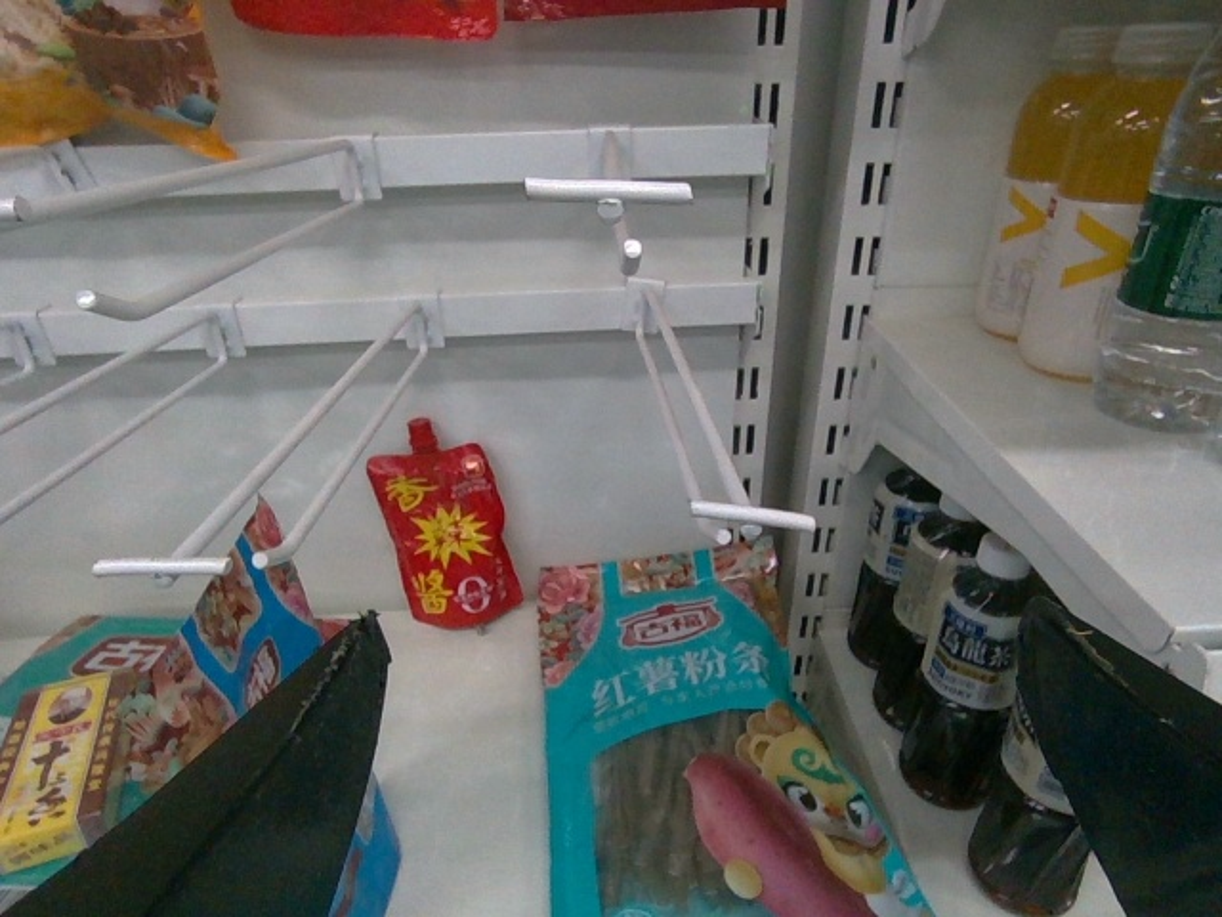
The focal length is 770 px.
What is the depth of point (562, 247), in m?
0.513
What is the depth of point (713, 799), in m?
0.433
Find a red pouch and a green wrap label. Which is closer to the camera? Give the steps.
Red pouch: pixel (440, 497), depth ≈ 59.4 cm
Green wrap label: pixel (1173, 277), depth ≈ 36.2 cm
Comparison: 36.2 < 59.4
Answer: green wrap label
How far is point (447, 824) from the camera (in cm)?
47.5
